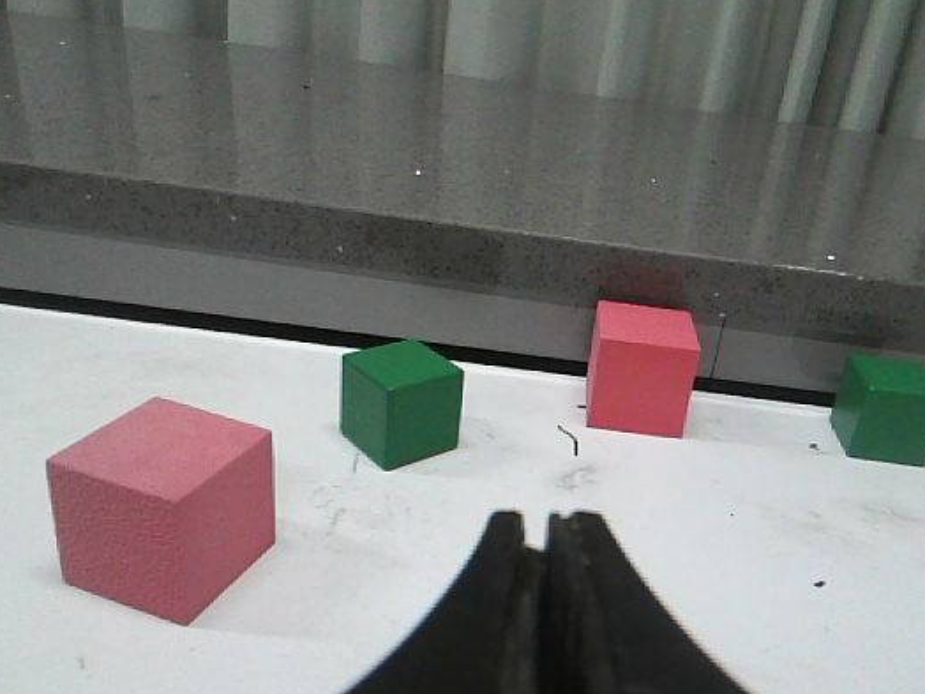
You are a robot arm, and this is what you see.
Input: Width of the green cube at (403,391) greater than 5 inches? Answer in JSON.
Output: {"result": false}
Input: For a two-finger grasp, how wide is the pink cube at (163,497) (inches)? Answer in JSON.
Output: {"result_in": 4}
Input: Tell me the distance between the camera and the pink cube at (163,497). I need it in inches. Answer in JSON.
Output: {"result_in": 12}
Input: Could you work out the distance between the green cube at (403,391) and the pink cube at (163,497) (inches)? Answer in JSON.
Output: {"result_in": 6}
